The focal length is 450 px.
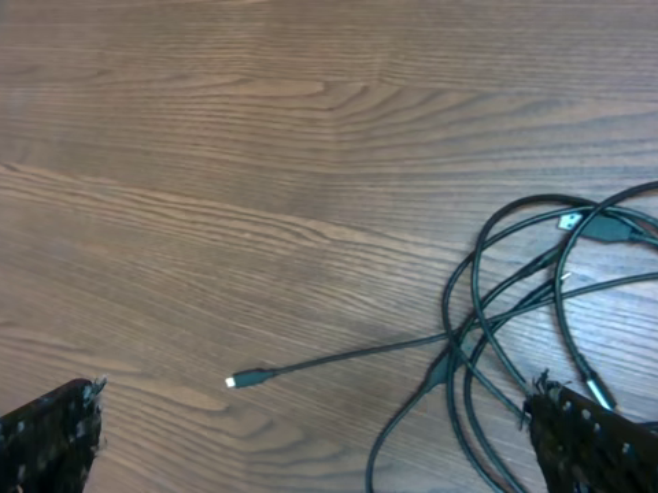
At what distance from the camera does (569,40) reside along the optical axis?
33.7 cm

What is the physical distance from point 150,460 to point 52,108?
0.40 meters

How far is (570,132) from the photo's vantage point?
323mm

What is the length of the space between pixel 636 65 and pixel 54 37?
597 millimetres

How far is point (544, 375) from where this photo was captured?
29.4 centimetres

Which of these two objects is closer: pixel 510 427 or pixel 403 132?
pixel 510 427

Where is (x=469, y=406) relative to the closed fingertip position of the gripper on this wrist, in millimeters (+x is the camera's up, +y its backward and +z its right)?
(-75, -210, 99)

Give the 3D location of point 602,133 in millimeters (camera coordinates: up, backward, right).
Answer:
(80, -316, 193)

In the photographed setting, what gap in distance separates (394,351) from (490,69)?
0.23m

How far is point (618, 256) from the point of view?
0.30 m

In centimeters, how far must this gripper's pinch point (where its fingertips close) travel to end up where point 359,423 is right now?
25.3

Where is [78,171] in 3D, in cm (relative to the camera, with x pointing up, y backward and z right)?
(7.9, -46.5, -26.6)

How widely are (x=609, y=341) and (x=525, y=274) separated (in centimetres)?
6.5

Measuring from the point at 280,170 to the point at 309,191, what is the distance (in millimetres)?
35

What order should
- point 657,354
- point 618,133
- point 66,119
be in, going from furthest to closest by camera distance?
point 66,119 > point 618,133 > point 657,354

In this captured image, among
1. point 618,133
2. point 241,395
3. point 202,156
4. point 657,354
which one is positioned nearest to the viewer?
point 657,354

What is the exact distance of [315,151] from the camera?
0.38 meters

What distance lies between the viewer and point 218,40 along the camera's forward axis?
0.44m

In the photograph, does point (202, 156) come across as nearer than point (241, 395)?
No

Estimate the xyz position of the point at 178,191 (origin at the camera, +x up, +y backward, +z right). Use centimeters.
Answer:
(5.3, -42.0, -14.3)

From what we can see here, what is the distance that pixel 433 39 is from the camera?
0.37 meters

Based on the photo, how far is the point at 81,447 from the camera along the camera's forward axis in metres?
0.09

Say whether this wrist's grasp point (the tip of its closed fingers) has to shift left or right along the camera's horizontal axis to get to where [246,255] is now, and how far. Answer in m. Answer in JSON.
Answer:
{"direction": "left", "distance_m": 0.068}

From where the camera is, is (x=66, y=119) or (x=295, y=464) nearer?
(x=295, y=464)

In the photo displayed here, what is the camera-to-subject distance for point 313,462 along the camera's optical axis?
33.1 cm

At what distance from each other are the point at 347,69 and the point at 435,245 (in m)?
0.18

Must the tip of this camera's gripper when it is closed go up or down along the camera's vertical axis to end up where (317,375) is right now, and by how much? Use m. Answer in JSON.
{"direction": "down", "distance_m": 0.066}
